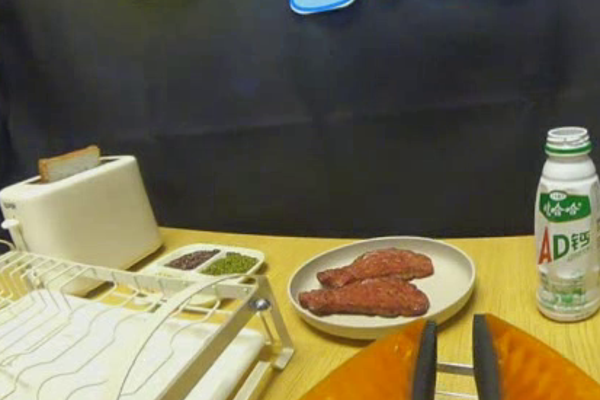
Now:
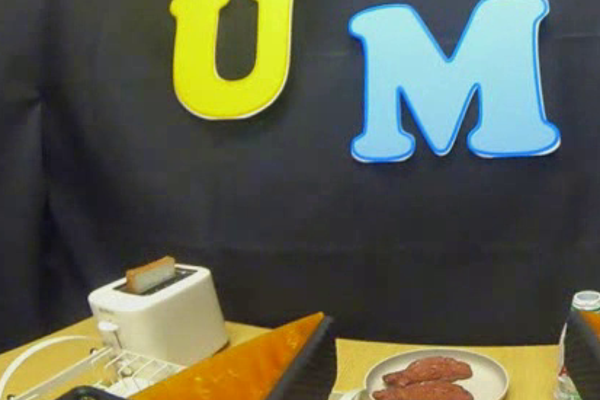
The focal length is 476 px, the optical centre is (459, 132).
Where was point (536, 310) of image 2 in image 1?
[519, 183]
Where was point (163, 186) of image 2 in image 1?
[103, 82]
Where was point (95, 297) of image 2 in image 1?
[3, 193]
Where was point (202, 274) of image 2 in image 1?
[126, 161]
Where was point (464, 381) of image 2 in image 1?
[420, 280]
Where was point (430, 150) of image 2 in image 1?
out of view
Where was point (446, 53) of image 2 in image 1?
out of view
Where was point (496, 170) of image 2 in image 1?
[456, 8]
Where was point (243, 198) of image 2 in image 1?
[179, 79]
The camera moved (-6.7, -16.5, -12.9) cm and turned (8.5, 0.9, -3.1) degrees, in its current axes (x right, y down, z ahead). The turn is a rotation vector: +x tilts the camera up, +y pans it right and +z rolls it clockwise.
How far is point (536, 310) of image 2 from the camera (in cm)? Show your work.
Same point in image 1: (519, 183)
Lens distortion: too large to triangulate
Estimated depth ≈ 75.0 cm
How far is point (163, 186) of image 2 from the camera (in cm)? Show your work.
Same point in image 1: (103, 82)
Lens distortion: too large to triangulate
Estimated depth ≈ 83.0 cm
